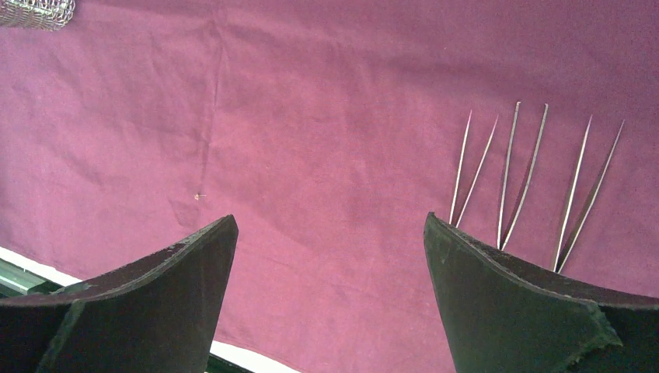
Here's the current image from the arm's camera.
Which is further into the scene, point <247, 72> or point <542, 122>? point <247, 72>
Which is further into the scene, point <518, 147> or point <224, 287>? point <518, 147>
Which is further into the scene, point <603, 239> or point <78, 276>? point <78, 276>
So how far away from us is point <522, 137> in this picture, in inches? 8.8
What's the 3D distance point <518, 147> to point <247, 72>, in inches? 8.2
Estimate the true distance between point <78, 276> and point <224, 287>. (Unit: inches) 13.5
